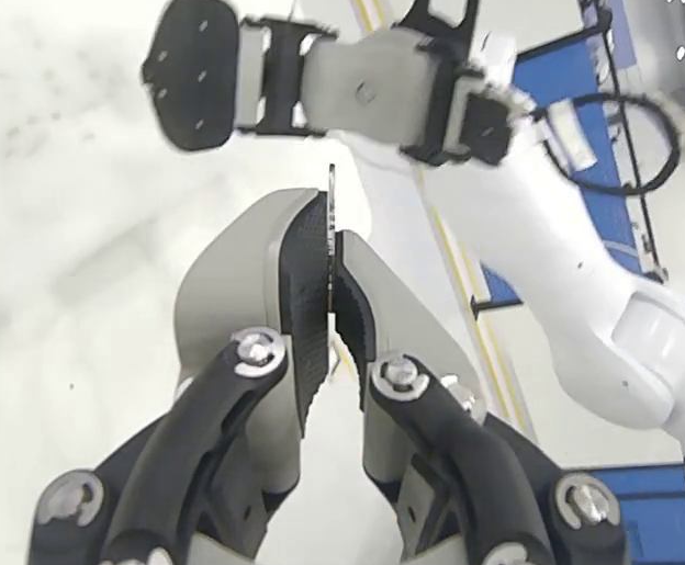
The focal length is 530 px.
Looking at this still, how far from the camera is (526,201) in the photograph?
322 millimetres

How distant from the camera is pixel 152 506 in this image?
2.70 inches

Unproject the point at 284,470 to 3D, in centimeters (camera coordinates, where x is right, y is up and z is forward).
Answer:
(-1.0, -3.4, 9.7)

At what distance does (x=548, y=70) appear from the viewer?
104.15 inches

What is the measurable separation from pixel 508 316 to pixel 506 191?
3379 millimetres

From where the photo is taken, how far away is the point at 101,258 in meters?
0.301

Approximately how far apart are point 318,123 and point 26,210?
15.8 centimetres

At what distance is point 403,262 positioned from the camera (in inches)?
100.83

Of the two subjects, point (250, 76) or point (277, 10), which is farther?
point (277, 10)

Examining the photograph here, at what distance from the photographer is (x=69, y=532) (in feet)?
0.231

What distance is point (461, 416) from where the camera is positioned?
8.3 cm

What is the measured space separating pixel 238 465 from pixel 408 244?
8.567ft

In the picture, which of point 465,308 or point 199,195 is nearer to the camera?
point 199,195

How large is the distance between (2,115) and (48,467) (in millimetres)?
177

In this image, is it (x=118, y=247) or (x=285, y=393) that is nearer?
(x=285, y=393)

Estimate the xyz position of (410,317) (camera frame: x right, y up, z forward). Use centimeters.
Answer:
(1.3, -0.7, 10.5)

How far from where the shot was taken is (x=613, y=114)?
2622 millimetres
